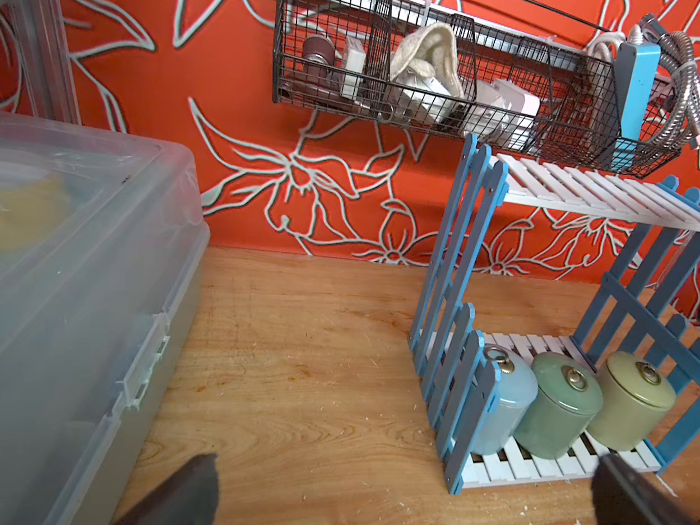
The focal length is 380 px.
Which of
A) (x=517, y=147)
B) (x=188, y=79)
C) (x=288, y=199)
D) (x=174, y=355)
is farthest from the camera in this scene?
(x=288, y=199)

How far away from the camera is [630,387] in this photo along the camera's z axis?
0.39 meters

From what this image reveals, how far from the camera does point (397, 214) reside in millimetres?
684

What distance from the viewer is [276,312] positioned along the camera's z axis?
0.56 m

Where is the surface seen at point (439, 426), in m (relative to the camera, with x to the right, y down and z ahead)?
(0.107, 0.178, 0.430)

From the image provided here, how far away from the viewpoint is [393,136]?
612mm

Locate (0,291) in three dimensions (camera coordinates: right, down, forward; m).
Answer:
(-0.181, 0.014, 0.227)

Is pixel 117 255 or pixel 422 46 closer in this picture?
pixel 117 255

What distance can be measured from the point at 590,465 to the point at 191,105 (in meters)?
0.68

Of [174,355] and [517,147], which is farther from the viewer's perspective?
[517,147]

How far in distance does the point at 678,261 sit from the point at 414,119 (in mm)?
369

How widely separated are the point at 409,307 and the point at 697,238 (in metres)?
0.39

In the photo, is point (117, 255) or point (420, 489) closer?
point (117, 255)

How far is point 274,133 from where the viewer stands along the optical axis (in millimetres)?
595

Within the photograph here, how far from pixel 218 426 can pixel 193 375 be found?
72 mm

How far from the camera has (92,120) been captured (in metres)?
0.57

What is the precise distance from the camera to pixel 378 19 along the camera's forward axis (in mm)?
498

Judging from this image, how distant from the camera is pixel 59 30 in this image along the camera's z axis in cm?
50.7

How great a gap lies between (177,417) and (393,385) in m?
0.24

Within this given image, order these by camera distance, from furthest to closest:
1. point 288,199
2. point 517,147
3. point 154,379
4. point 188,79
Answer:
point 288,199, point 188,79, point 517,147, point 154,379

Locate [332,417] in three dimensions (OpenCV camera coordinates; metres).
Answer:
(-0.017, 0.165, 0.436)

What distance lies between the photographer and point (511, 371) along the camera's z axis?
1.223 feet

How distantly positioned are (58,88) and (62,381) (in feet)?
1.40
